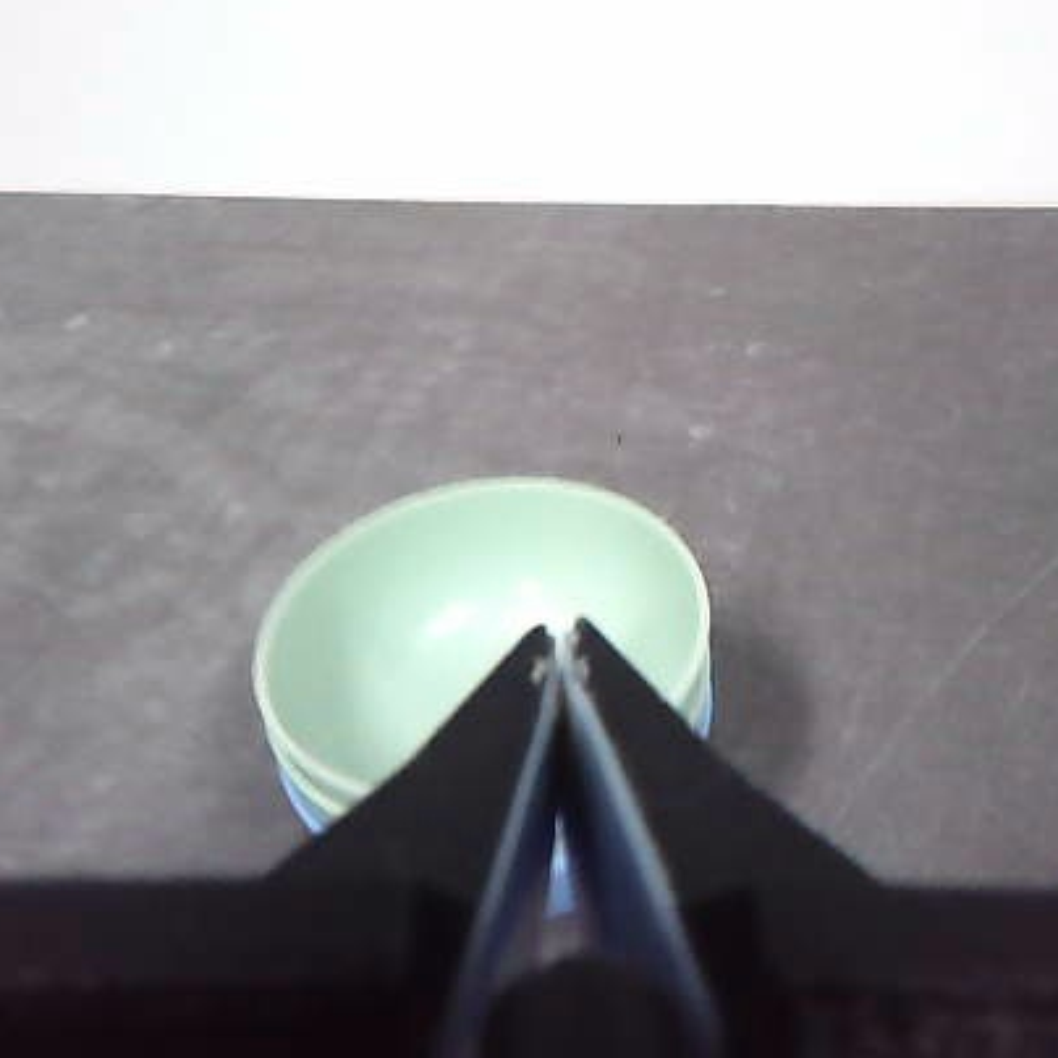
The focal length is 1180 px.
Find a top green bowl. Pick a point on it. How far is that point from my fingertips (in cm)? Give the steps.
Where the fingertips would meet: at (561, 653), depth ≈ 13.4 cm
Top green bowl: at (464, 606), depth ≈ 41.8 cm
Ahead = object depth - fingertip depth = 41.8 - 13.4 = 28.4 cm
Right of the fingertips ≈ -3.5 cm
Down from the fingertips ≈ 3.8 cm
Distance = √(ahead² + right² + down²) = √(28.4² + (-3.5)² + 3.8²) = 28.9 cm
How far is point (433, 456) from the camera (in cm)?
58.1
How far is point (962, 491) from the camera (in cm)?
52.1
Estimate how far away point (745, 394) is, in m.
0.604
